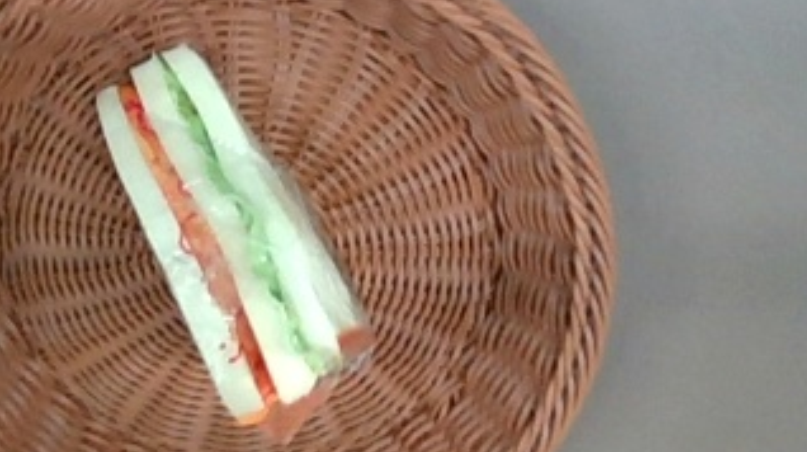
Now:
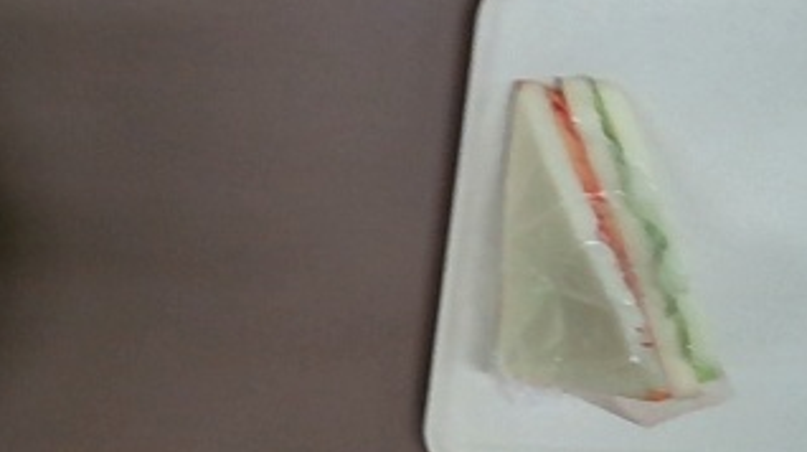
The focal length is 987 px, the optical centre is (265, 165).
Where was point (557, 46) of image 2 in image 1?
out of view
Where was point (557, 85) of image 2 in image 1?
out of view
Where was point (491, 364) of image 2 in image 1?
out of view
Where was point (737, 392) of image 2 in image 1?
out of view
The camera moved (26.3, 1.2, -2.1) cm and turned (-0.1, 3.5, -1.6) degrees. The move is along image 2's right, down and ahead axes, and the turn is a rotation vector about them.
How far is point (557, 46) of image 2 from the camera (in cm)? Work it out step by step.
Same point in image 1: out of view, so can't triangulate
Depth ≈ 44.7 cm
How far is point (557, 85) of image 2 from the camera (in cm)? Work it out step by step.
Same point in image 1: out of view, so can't triangulate
Depth ≈ 45.1 cm
